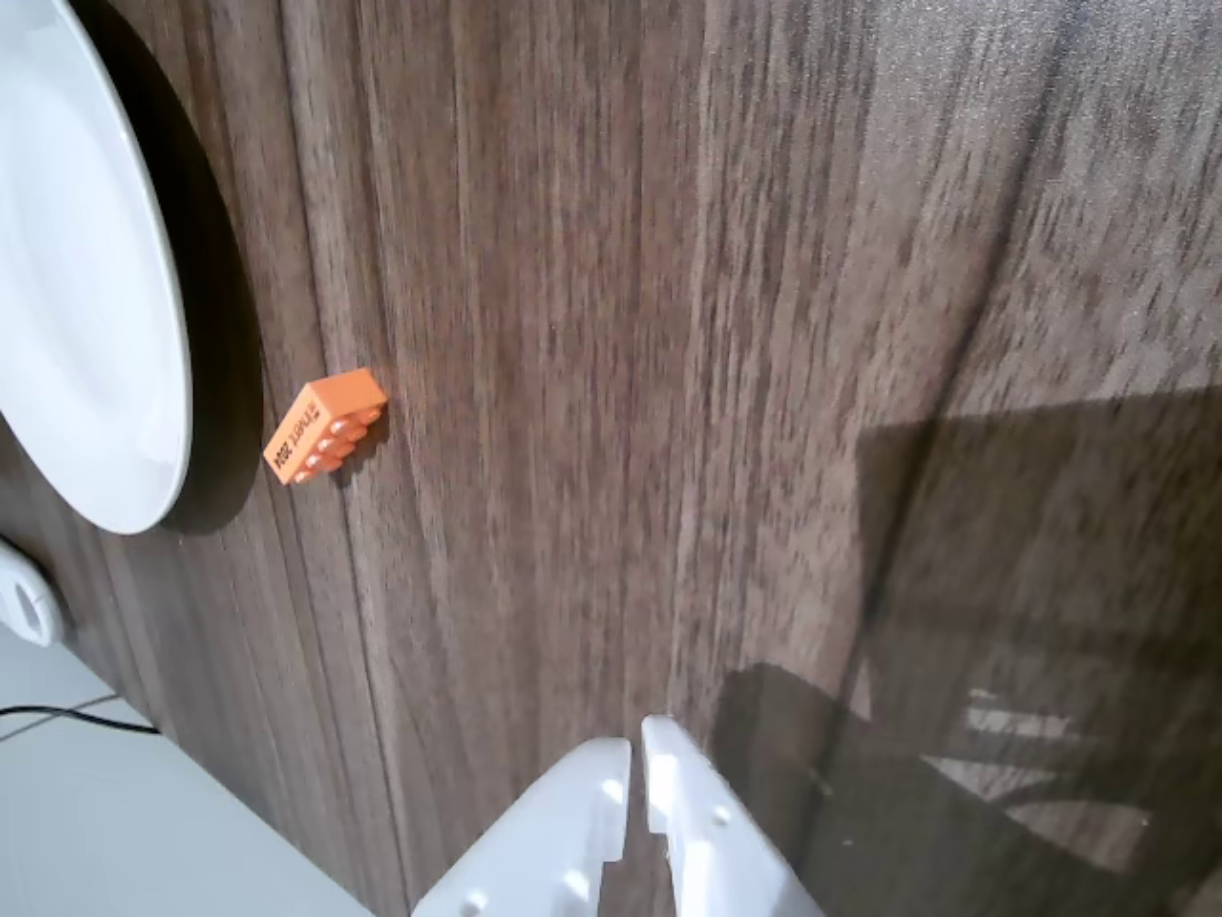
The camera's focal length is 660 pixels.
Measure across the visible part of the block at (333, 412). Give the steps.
Physical span ≈ 3.8 cm
Opposite edges: (282, 483), (364, 370)
Apparent span = sqrt((364 - 282)^2 + (483 - 370)^2) = 140 px
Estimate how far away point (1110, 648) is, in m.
0.094
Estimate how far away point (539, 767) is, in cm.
18.5
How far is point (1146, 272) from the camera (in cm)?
7.9
